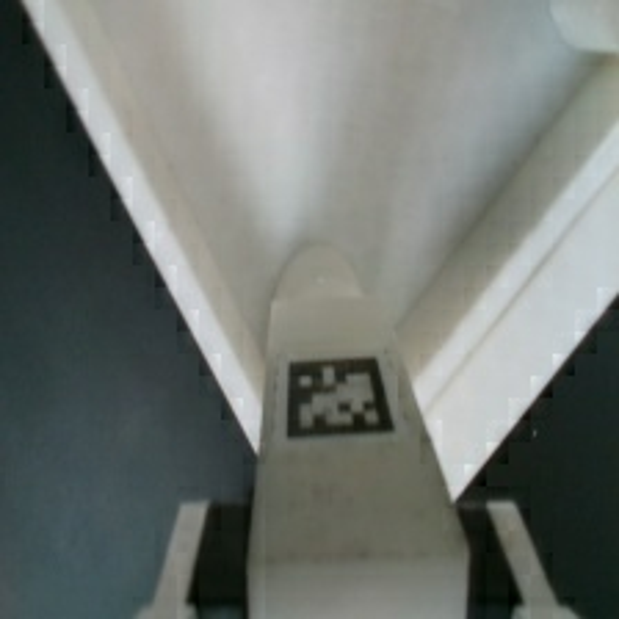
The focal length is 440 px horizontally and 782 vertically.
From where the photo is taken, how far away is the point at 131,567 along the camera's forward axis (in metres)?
0.16

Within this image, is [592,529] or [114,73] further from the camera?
[592,529]

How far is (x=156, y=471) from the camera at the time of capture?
6.21 inches

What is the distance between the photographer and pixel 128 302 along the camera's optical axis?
0.15m

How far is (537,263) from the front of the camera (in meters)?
0.13

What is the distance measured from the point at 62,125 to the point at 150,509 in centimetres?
7.9

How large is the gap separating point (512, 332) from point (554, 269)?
0.02 m

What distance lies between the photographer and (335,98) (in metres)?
0.14

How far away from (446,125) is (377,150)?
0.079 ft

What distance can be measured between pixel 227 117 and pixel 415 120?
0.203ft

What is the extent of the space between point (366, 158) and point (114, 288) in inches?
3.44

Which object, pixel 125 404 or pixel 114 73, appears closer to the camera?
pixel 114 73

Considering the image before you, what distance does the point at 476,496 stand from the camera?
176 millimetres

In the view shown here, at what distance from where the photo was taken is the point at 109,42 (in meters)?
0.13

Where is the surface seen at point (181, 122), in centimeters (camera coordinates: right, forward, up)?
(-4.2, 13.7, 3.2)

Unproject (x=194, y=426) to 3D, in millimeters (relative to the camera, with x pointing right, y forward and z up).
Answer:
(-43, 157, -25)

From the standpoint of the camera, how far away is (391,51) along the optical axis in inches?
5.58

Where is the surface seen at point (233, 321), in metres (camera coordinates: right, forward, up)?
(-0.025, 0.136, -0.003)

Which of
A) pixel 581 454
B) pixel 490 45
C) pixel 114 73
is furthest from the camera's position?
pixel 581 454

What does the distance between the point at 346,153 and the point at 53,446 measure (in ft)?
0.38

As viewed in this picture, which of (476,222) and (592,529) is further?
(592,529)

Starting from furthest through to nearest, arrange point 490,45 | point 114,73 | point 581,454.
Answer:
point 581,454 > point 490,45 > point 114,73

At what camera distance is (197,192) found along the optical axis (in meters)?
0.14
